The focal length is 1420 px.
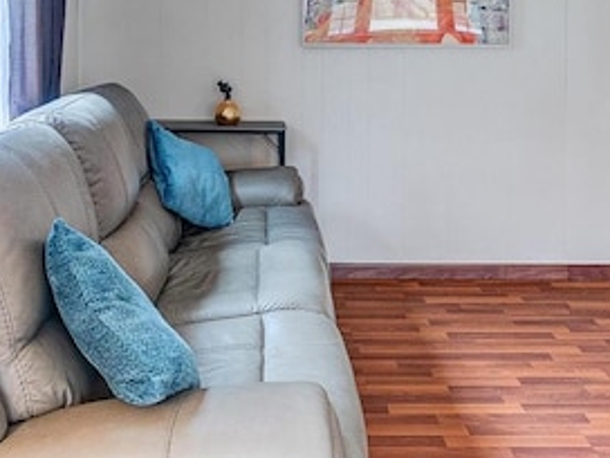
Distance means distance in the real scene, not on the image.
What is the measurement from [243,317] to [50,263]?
1.05 metres

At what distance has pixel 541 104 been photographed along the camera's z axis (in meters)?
6.64

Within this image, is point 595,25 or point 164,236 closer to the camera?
point 164,236

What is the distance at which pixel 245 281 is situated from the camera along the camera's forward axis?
158 inches

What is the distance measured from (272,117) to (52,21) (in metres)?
1.69

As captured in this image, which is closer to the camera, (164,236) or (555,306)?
(164,236)

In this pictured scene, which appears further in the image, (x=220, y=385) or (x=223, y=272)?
(x=223, y=272)

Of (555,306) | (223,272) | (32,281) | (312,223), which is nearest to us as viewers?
(32,281)

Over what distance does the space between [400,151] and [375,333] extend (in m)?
1.37

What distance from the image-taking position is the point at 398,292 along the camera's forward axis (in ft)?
20.9

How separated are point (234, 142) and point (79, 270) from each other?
11.3 ft

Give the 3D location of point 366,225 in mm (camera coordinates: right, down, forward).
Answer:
(290, -15, 6679)

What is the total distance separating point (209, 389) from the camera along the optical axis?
2.53 metres

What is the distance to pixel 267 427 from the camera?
7.62 ft

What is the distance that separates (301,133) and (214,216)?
1681mm

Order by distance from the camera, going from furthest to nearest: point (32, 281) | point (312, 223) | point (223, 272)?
point (312, 223), point (223, 272), point (32, 281)

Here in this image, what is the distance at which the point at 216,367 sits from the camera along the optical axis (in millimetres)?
3082

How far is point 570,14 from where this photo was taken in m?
6.59

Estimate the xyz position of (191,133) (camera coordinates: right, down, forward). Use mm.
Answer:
(-491, -412, 6151)

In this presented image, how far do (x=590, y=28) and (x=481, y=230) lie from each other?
1.06 metres

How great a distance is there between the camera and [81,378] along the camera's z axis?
271 centimetres

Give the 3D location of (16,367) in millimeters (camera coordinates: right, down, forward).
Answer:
(-516, 247, 2519)

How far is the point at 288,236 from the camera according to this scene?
477 centimetres
